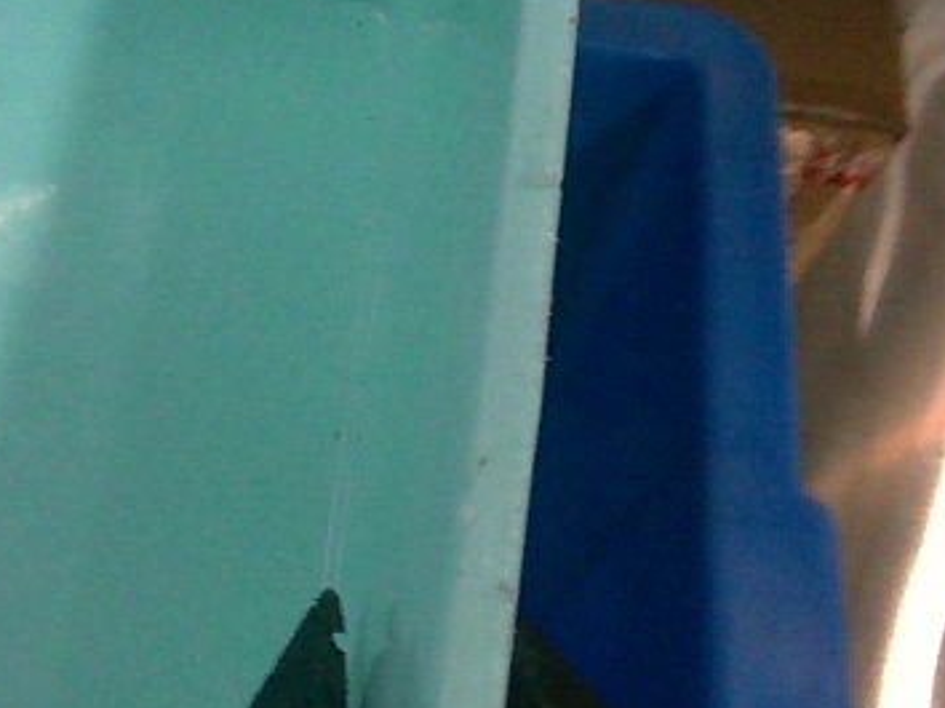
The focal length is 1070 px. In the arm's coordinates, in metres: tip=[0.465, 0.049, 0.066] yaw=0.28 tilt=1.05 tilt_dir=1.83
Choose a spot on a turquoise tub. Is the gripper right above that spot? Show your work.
Turquoise tub: at (6, 156)
Going straight down, the gripper lands at: (418, 639)
Error right in the picture ≈ -0.061 m
Error up in the picture ≈ 0.088 m
Picture right, in the arm's axes = (cos(yaw), sin(yaw)) = (cos(0.28), sin(0.28)) = (0.961, 0.276)
Picture up, in the arm's axes = (-sin(yaw), cos(yaw)) = (-0.276, 0.961)
Move = error right · picture right + error up · picture up = -0.061 · (0.961, 0.276) + 0.088 · (-0.276, 0.961) = (-0.083, 0.068) m
New position = tip + move = (0.465, 0.049) + (-0.083, 0.068) = (0.382, 0.117) m
Distance to move = √((-0.083)² + 0.068²) = 0.107 m
Lined up (within 0.02 m)? 0.107 ≥ 0.02, so no
